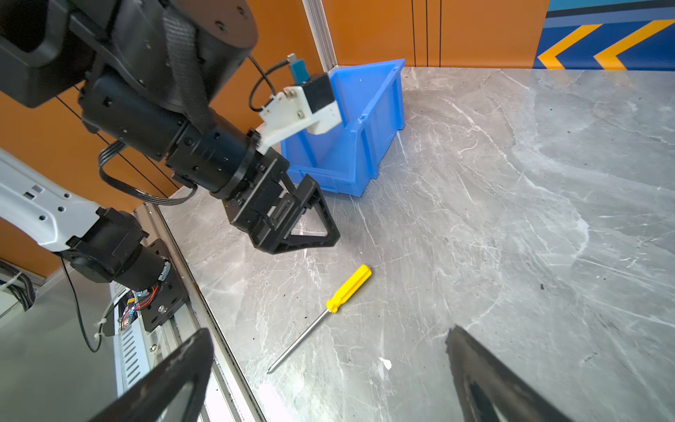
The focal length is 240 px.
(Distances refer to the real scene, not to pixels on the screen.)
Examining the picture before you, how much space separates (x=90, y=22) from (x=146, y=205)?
658 millimetres

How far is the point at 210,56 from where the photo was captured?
0.128 meters

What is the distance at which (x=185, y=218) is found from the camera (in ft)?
1.787

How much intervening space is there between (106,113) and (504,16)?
68.1 cm

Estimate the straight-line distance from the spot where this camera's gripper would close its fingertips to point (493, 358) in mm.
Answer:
56

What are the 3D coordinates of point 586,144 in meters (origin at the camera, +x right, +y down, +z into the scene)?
(0.360, -0.078, 0.330)

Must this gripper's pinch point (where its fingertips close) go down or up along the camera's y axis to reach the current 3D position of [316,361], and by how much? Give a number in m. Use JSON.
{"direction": "down", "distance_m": 0.117}

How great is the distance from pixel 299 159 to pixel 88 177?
1.756 ft

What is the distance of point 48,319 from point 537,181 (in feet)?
2.929

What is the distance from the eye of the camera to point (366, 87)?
488 mm

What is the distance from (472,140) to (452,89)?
179mm

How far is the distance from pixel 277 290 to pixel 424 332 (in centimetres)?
20.0

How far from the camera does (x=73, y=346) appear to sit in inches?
15.92

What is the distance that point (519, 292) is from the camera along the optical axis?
0.810ft

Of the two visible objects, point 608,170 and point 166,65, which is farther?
point 608,170

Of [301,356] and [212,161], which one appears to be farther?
[301,356]

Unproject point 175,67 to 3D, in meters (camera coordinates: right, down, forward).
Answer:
(-0.081, -0.067, 0.124)

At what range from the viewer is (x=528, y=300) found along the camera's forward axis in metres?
0.241

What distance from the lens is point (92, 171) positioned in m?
0.570

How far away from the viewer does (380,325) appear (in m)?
0.270

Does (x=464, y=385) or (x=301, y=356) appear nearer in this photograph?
(x=464, y=385)

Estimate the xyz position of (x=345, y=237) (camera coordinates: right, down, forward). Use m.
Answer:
(0.024, 0.048, 0.363)

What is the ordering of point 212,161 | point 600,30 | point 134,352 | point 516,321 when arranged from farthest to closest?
point 600,30, point 134,352, point 516,321, point 212,161

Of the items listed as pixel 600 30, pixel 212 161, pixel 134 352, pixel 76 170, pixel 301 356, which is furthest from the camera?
pixel 76 170

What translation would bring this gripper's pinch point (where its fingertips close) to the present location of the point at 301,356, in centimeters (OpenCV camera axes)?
(-3.2, 11.7, 18.2)

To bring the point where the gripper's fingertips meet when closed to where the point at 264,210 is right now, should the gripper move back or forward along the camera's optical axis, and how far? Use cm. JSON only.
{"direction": "forward", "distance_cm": 11.0}

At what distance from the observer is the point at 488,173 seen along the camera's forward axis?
1.153ft
